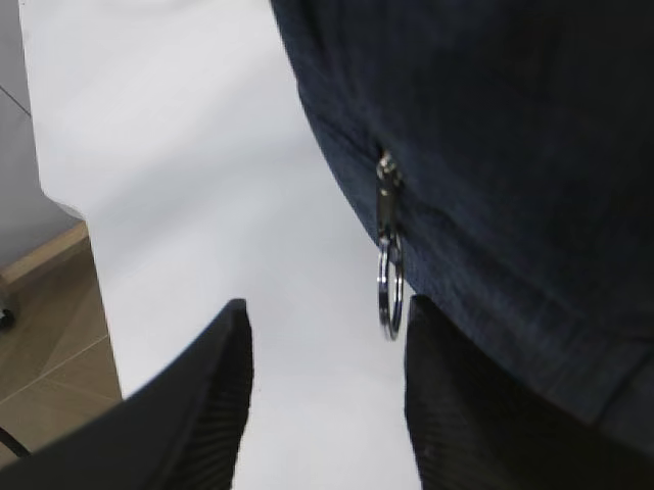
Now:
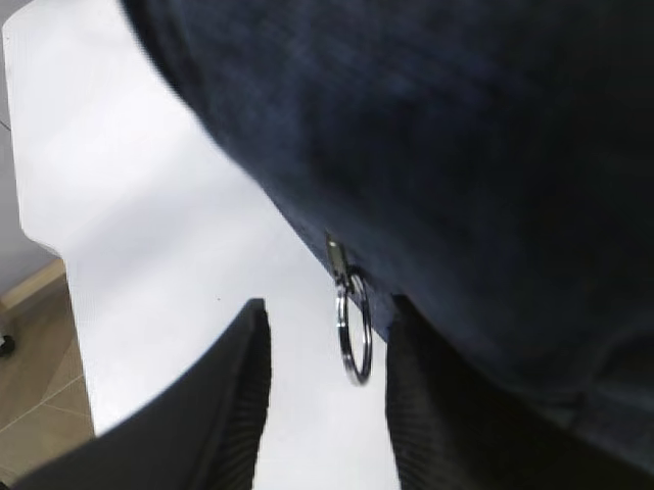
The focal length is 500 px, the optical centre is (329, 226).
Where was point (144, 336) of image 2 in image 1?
[170, 294]
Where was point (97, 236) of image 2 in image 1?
[119, 197]
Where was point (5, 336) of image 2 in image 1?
[5, 310]
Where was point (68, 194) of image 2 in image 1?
[88, 156]
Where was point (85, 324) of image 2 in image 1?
[108, 281]
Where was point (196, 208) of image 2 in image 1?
[221, 171]
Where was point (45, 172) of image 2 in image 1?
[63, 134]
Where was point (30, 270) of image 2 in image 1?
[31, 245]
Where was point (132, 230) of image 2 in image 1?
[155, 191]
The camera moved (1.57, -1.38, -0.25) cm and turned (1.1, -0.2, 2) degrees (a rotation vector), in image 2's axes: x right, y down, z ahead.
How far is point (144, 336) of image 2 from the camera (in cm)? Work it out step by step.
Same point in image 1: (170, 294)
Lens distortion: small
Without the rotation = (170, 294) rotated by (-1.1, 0.2, -2) degrees = (174, 309)
Disparity in x = 174 - 144 = 30 px
Pixels from centre = 174 - 329 = -155 px
Depth = (focal length × move right - pixels from centre × move ahead) / disparity = (500 × 1.57 - (-155) × (-0.25)) / 30 = (785 - 38.75) / 30 = 746.25 / 30 = 24.9 cm
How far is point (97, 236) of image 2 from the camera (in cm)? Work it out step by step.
Same point in image 1: (119, 197)
Lens distortion: small
Without the rotation = (119, 197) rotated by (-1.1, 0.2, -2) degrees = (120, 214)
Disparity in x = 120 - 97 = 23 px
Pixels from centre = 120 - 329 = -209 px
Depth = (focal length × move right - pixels from centre × move ahead) / disparity = (500 × 1.57 - (-209) × (-0.25)) / 23 = (785 - 52.25) / 23 = 732.75 / 23 = 31.9 cm
